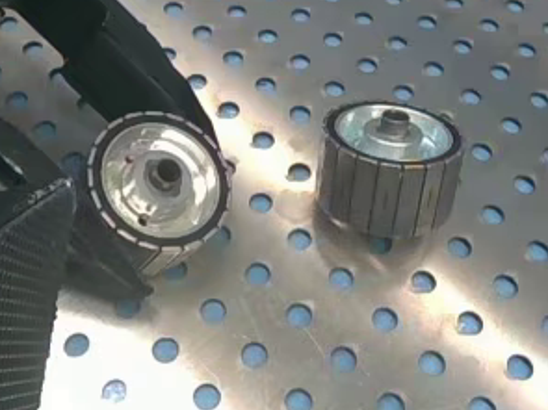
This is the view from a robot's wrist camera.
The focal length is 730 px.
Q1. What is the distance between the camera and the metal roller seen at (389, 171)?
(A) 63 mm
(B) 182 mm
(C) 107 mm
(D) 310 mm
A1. (B)

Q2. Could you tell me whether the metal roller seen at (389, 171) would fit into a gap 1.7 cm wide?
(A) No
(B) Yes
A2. (A)

